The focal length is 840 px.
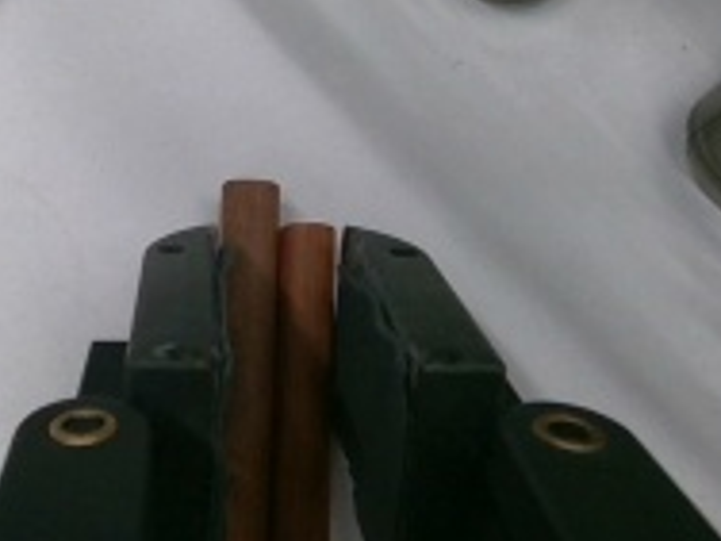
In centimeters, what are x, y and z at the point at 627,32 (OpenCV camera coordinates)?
(4.0, -3.7, 13.7)

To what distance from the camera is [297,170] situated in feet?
0.390

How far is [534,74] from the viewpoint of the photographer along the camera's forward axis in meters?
0.132

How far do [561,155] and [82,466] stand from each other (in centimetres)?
9.0

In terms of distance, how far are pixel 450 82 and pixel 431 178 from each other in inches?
0.64

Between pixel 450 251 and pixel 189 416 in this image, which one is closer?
pixel 189 416

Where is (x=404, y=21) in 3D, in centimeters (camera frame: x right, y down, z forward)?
(0.6, -3.8, 13.0)

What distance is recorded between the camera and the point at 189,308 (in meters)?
0.075

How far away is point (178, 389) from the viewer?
0.067 metres

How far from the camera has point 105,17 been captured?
4.74 inches

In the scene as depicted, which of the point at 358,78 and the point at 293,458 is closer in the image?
the point at 293,458

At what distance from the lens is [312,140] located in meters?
0.121

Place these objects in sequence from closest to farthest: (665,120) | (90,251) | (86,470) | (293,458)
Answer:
1. (86,470)
2. (293,458)
3. (90,251)
4. (665,120)

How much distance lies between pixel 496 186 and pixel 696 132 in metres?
0.029

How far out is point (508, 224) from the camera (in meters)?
0.123

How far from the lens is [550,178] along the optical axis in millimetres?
127

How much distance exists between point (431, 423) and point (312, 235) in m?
0.030

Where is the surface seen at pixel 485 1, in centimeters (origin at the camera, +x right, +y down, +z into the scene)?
(1.9, -4.2, 13.4)

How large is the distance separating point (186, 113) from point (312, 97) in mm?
19

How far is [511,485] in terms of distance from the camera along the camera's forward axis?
6.6cm

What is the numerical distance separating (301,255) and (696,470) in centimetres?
6.2

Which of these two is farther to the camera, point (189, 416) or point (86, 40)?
point (86, 40)

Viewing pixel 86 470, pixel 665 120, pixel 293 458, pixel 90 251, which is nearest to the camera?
pixel 86 470
